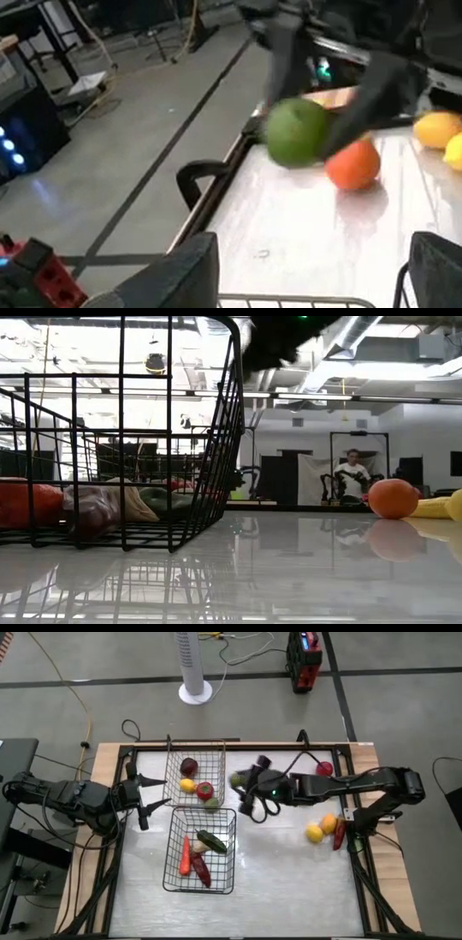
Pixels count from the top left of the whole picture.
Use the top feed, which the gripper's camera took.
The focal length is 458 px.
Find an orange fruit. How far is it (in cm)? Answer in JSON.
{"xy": [352, 165], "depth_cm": 62.1}
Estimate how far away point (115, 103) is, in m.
4.182
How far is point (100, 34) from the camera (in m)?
5.283
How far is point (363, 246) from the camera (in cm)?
56.3
